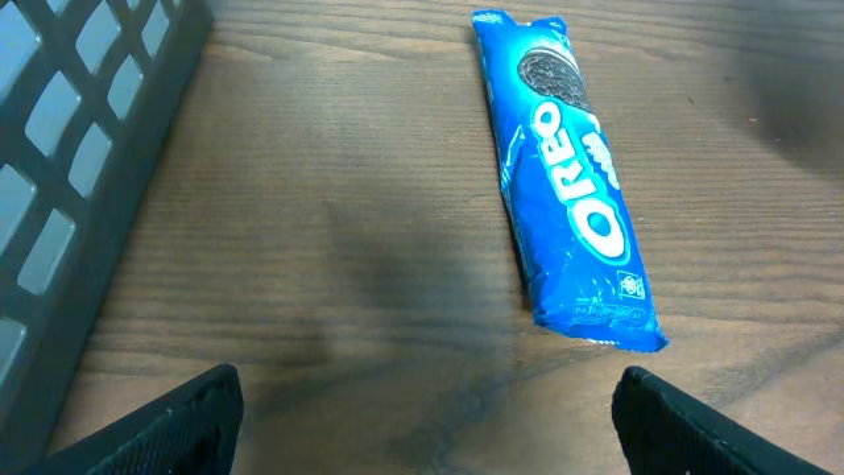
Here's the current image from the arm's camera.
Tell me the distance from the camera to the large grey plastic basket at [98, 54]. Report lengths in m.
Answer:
approx. 0.146 m
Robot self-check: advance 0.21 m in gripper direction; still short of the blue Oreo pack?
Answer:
no
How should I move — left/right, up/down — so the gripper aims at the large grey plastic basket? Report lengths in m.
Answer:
0.112 m left / 0.065 m up
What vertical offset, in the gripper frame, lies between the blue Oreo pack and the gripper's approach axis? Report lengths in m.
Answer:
0.007 m up
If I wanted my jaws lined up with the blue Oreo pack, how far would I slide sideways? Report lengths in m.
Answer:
0.062 m right
